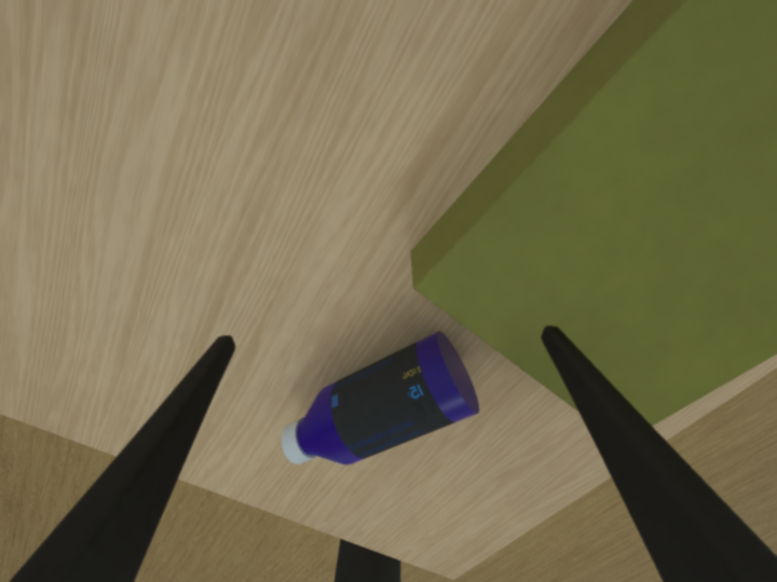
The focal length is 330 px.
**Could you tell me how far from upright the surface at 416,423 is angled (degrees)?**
90

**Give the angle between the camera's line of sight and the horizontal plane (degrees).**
63

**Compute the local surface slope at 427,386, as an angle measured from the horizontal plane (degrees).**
37

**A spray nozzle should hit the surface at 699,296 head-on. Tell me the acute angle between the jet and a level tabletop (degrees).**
90

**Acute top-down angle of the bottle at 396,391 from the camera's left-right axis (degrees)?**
33

